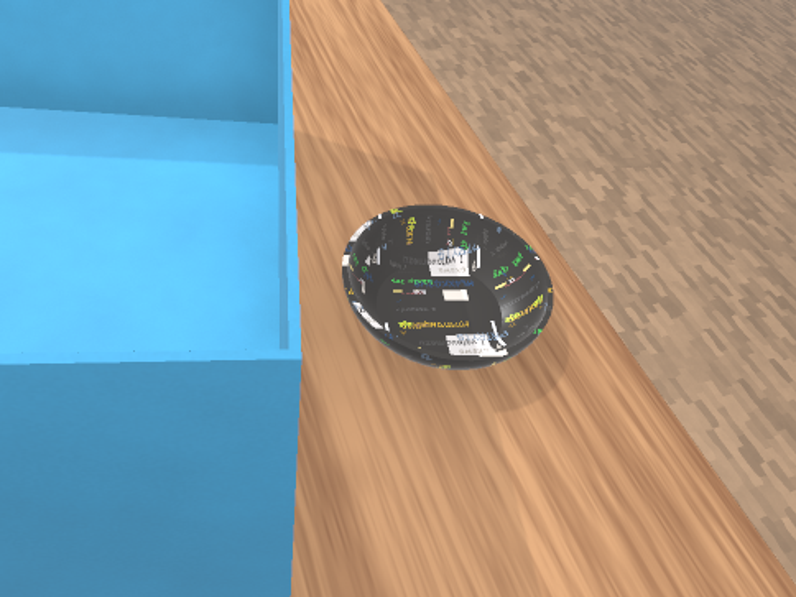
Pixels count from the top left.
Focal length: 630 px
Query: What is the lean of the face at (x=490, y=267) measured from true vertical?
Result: 45 deg.
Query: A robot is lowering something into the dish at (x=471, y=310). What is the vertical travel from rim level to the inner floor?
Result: 2.6 cm.
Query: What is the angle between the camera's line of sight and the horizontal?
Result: 47 deg.
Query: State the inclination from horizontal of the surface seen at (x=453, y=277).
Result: 1 deg.
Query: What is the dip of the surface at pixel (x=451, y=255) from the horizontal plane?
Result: 41 deg.
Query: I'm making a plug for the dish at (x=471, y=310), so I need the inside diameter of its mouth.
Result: 10.0 cm.
